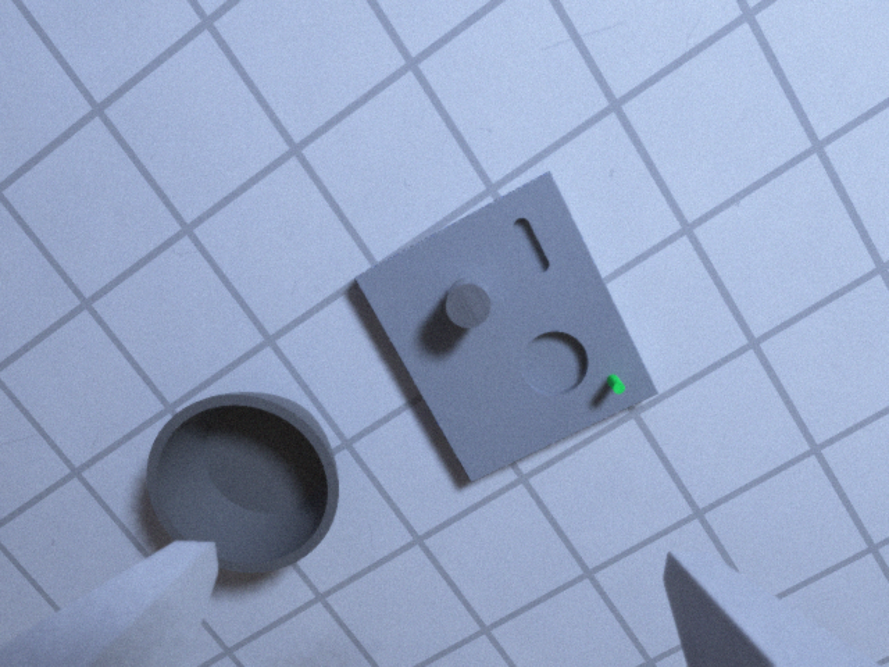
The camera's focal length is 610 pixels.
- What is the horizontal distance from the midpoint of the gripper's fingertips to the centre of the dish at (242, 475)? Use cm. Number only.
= 8.8
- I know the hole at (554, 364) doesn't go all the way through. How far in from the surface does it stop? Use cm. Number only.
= 0.4
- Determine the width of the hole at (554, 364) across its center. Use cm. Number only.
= 2.5
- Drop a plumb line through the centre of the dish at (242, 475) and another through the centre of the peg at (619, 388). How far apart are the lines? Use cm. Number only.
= 14.0
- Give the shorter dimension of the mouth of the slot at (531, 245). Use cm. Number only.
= 0.6
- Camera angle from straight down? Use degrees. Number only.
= 13
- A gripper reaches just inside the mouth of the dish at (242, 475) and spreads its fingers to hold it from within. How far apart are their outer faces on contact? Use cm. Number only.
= 6.3
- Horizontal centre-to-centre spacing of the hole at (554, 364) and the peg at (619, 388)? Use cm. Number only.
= 2.3
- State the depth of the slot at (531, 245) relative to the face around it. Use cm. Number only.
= 0.3
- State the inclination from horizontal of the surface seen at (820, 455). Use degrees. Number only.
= 0
